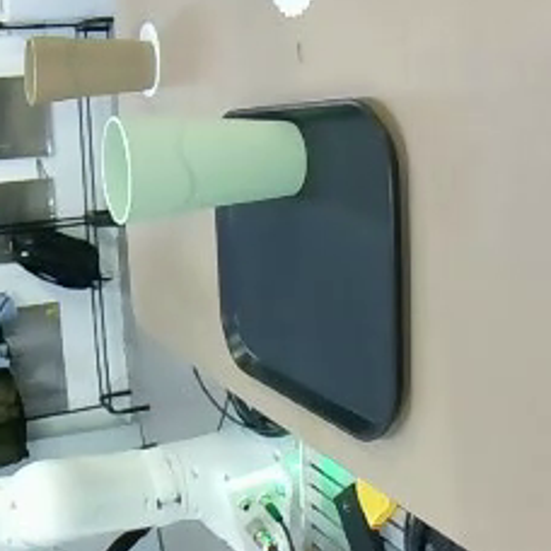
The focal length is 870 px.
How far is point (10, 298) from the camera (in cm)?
433.9
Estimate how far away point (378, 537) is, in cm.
100.4
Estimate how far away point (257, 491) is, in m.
1.167
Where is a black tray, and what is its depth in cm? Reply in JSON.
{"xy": [312, 317], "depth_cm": 76.6}
